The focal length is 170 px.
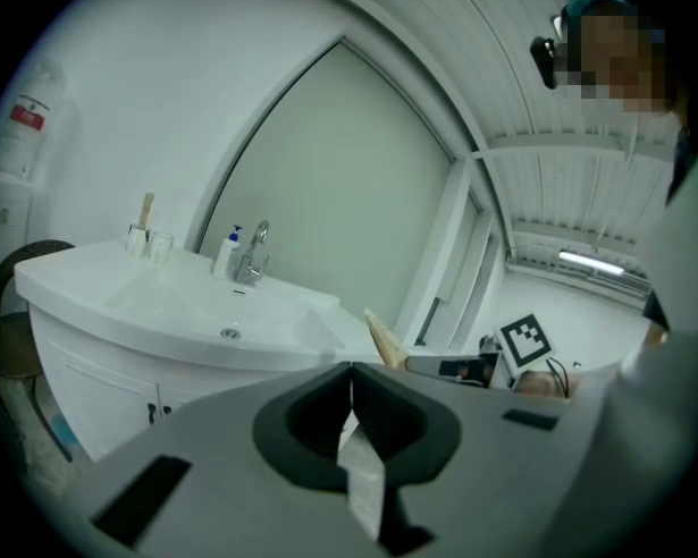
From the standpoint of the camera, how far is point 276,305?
0.656 metres

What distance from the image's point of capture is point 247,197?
694 millimetres

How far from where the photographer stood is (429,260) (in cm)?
145.3

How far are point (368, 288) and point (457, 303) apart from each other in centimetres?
152.8

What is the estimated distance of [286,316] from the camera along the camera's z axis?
2.243 ft

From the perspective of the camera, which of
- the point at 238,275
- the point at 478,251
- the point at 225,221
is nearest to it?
the point at 238,275

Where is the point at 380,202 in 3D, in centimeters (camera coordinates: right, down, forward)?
(21.6, -52.9, 110.8)

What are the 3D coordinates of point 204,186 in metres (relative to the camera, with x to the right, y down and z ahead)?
(-0.530, -0.339, 0.477)

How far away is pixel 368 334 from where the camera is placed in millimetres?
674

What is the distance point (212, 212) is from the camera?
0.627m

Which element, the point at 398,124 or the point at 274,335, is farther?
the point at 398,124

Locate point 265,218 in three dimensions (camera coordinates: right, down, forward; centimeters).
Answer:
(-40.9, -29.5, 76.3)

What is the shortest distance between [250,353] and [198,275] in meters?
0.416

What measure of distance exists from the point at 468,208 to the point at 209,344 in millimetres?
2616

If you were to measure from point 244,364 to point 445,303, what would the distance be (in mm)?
2390

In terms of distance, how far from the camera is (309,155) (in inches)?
30.87

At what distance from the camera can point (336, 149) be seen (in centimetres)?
84.6

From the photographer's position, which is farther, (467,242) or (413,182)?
(467,242)

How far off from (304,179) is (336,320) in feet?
2.381

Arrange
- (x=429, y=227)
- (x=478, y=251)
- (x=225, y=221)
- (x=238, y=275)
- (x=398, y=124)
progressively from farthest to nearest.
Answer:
1. (x=478, y=251)
2. (x=429, y=227)
3. (x=398, y=124)
4. (x=225, y=221)
5. (x=238, y=275)

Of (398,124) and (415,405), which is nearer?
(415,405)

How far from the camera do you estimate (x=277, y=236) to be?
81.9 centimetres

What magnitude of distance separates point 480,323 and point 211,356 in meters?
3.703
